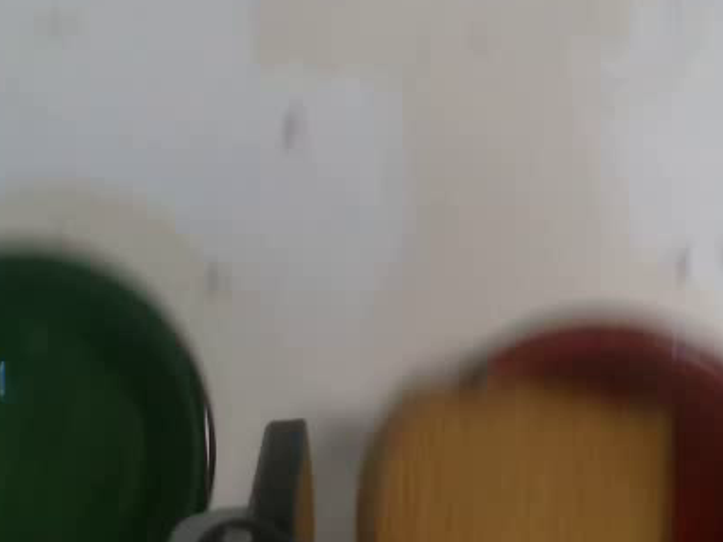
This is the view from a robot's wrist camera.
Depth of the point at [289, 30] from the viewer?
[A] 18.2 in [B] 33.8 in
A
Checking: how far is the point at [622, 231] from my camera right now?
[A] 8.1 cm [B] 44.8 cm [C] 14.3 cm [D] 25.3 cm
B
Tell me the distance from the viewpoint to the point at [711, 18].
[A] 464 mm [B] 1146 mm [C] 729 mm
A
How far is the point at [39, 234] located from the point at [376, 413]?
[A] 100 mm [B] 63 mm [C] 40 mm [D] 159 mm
D
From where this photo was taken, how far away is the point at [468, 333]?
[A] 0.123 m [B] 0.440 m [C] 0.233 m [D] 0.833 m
B
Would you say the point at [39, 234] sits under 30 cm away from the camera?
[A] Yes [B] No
B
